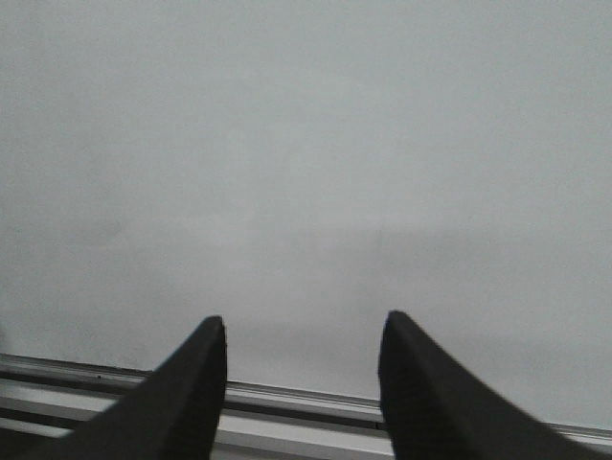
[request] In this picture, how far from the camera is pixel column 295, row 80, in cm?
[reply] 23.1
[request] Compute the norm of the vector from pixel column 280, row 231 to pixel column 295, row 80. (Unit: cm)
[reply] 9.1
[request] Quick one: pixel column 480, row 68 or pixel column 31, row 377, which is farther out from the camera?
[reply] pixel column 31, row 377
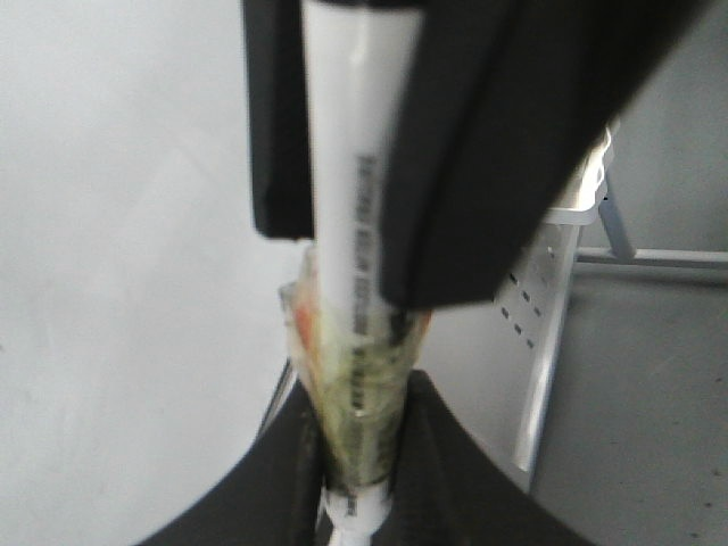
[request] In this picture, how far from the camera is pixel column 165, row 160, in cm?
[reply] 23.8
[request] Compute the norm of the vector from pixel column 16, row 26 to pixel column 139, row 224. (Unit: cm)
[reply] 8.0
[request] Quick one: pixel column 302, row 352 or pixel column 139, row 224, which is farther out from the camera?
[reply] pixel column 139, row 224
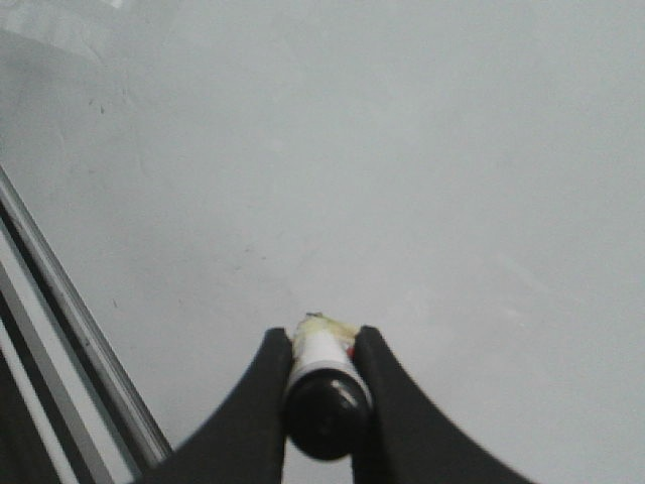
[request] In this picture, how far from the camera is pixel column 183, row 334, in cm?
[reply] 29.7
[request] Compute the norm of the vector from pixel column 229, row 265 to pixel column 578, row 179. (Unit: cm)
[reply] 18.1
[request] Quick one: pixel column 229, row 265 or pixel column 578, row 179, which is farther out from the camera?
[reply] pixel column 229, row 265
